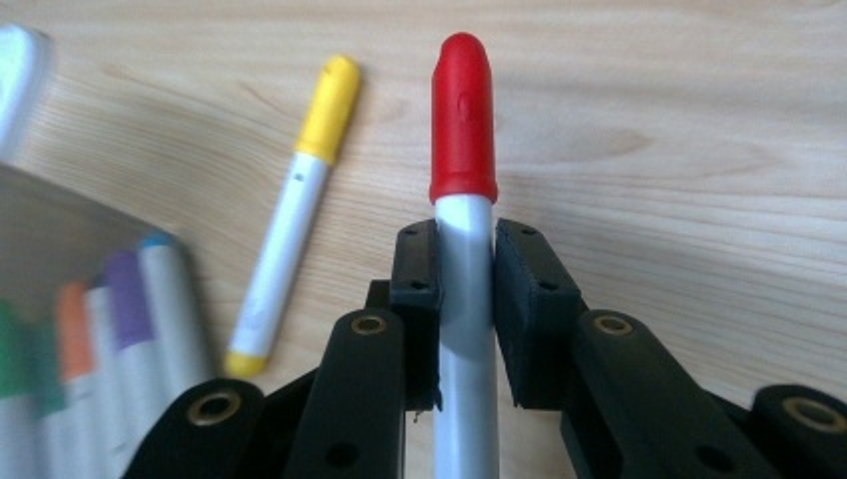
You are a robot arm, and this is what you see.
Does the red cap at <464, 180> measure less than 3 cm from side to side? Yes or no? Yes
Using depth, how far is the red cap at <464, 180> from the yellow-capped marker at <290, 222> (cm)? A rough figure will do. 9 cm
